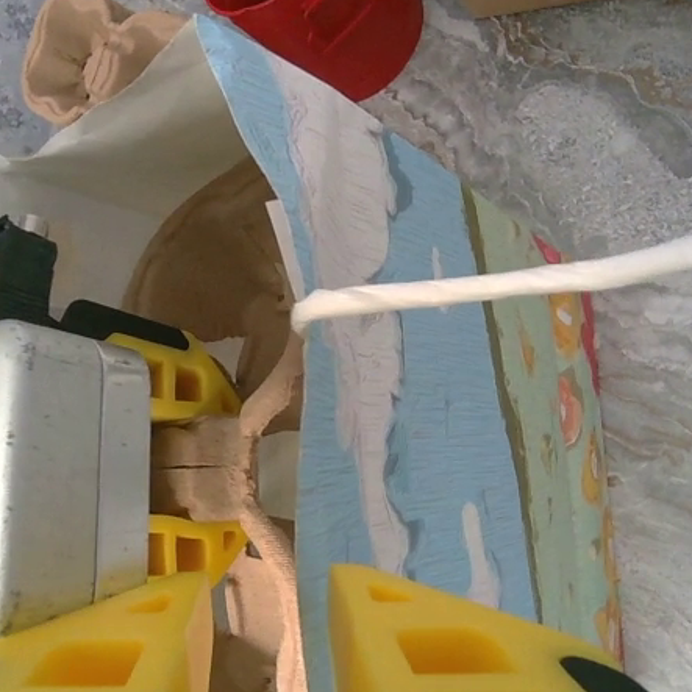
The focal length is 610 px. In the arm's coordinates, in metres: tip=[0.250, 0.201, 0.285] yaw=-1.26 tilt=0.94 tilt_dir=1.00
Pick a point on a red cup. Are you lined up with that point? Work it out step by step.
Red cup: pixel (322, 28)
Going straight down, the gripper lands at: (637, 531)
Gap right in the image: about -0.105 m
Gap up in the image: about 0.290 m
Image right, in the arm's axes = (cos(yaw), sin(yaw)) = (cos(-1.26), sin(-1.26)) = (0.306, -0.952)
Image up, in the arm's axes = (-sin(yaw), cos(yaw)) = (0.952, 0.306)
Move = gap right * image right + gap up * image up = -0.105 * (0.306, -0.952) + 0.290 * (0.952, 0.306) = (0.244, 0.189) m
Target = tip + move = (0.250, 0.201) + (0.244, 0.189) = (0.494, 0.390) m
Length of the move = sqrt(0.244^2 + 0.189^2) = 0.309 m
Lined up (within 0.02 m)? 0.309 >= 0.02, so no
